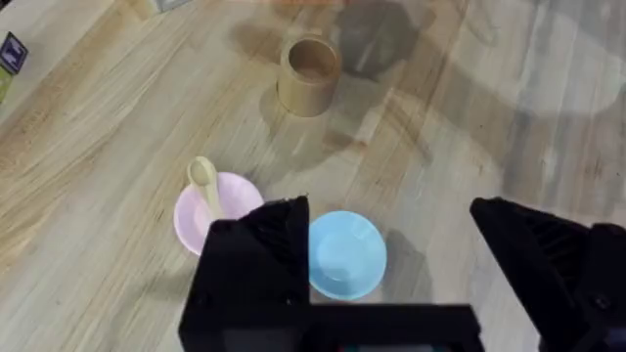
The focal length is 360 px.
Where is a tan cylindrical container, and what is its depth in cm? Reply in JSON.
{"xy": [309, 57], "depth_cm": 35.4}
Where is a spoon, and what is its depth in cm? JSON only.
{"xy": [201, 169], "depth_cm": 32.3}
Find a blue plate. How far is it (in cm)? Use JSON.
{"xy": [346, 243], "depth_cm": 32.9}
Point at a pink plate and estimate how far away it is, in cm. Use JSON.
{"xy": [240, 196], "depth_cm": 32.9}
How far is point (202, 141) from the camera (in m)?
0.350
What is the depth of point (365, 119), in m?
0.384
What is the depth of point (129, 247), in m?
0.308
